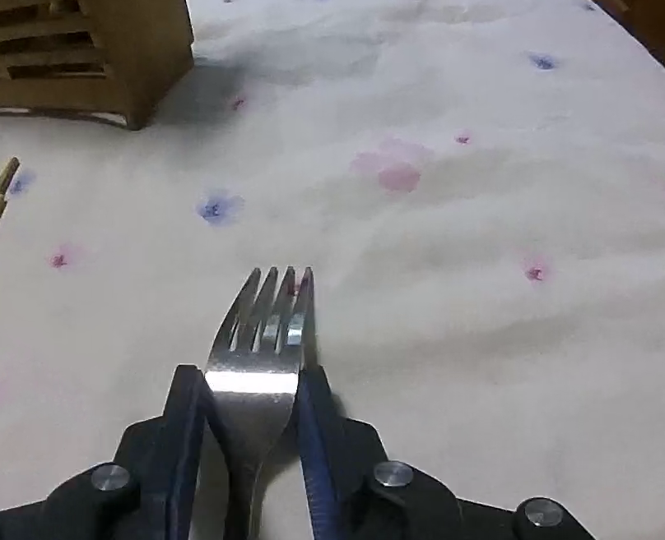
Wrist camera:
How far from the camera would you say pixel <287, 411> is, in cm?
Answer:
11.7cm
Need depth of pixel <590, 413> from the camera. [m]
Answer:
0.122m
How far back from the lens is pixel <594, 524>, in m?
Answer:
0.104m
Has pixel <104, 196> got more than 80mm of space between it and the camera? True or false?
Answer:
true
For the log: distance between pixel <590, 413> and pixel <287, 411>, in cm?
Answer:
8.2cm
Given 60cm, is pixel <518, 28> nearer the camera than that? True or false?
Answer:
true
